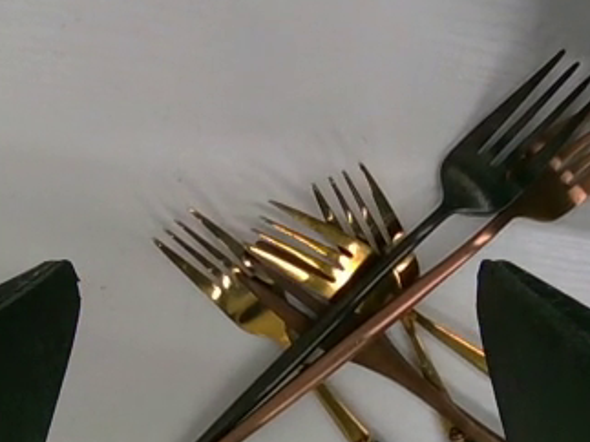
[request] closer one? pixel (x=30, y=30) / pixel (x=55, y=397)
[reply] pixel (x=55, y=397)
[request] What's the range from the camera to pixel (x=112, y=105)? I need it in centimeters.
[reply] 26.7 cm
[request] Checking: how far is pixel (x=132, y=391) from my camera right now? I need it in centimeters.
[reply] 27.9 cm
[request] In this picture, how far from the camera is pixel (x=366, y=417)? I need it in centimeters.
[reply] 26.5 cm
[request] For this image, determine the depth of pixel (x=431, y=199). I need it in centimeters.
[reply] 25.3 cm
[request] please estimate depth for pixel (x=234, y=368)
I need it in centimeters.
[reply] 27.1 cm
